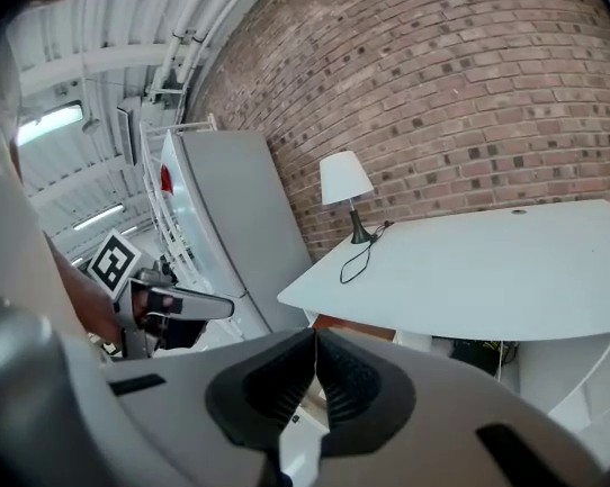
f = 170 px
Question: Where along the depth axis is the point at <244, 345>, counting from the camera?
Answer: around 77 mm

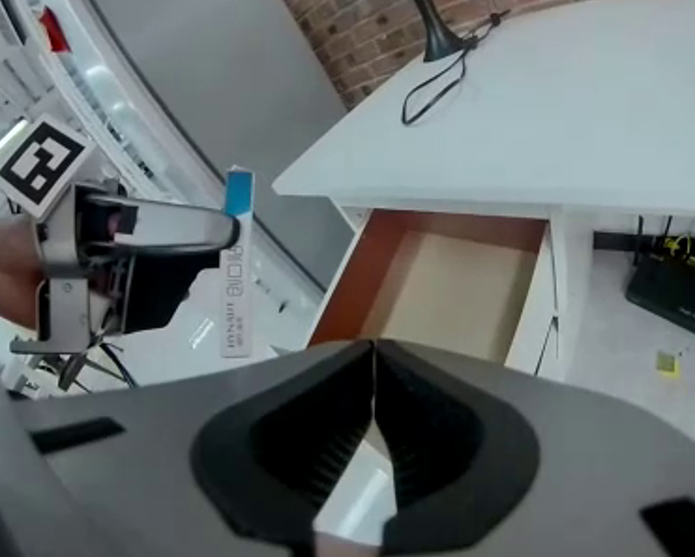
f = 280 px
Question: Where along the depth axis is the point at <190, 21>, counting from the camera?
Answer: around 475 mm

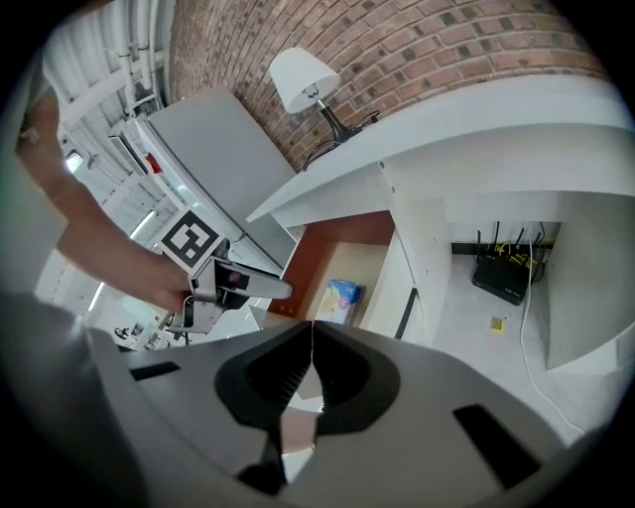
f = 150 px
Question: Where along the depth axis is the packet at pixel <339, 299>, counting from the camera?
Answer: around 334 mm

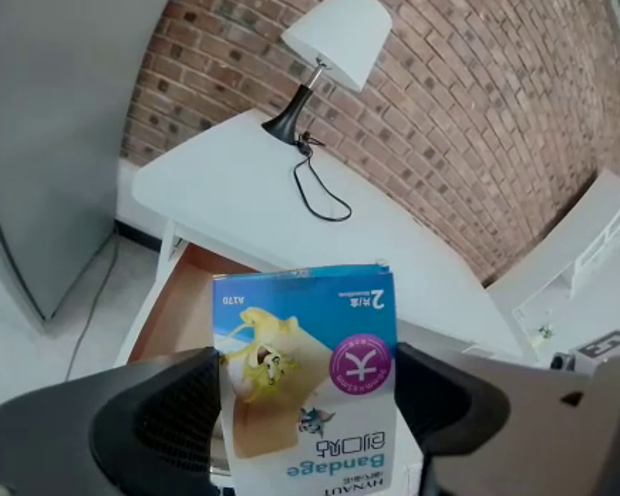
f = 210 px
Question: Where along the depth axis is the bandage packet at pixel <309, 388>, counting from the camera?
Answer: around 102 mm

